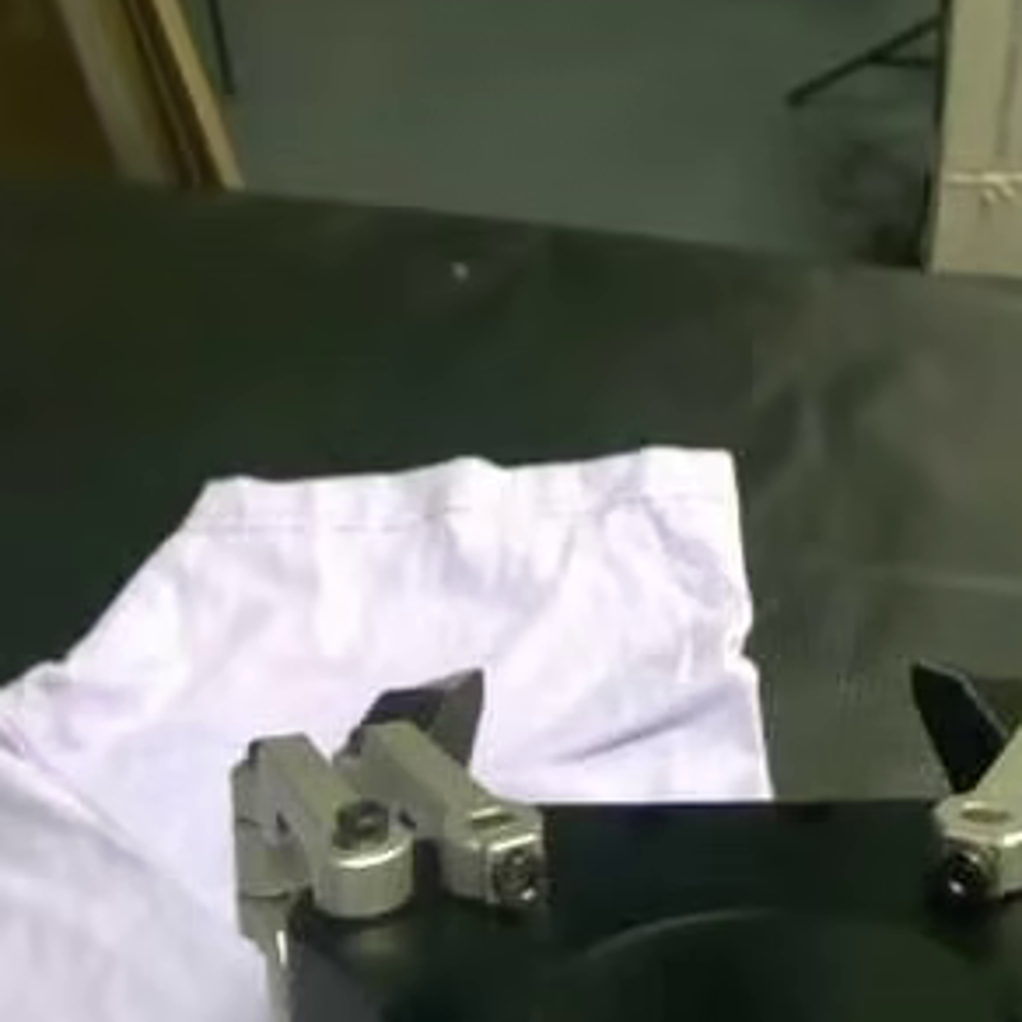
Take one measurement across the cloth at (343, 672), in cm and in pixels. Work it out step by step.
Real size ≈ 17.9 cm
Opposite edges: (7, 747), (745, 583)
Size in pixels = √((745 − 7)² + (747 − 583)²) = 756 px
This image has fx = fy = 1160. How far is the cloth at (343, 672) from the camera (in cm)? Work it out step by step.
Distance from the camera = focal length × real size ÷ size in pixels = 1160 × 17.9 ÷ 756 = 27.5 cm
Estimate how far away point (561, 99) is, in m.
2.40
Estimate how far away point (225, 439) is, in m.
0.35
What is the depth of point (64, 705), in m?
0.27
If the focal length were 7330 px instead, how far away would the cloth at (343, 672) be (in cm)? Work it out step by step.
Distance from the camera = focal length × real size ÷ size in pixels = 7330 × 17.9 ÷ 756 = 173.6 cm
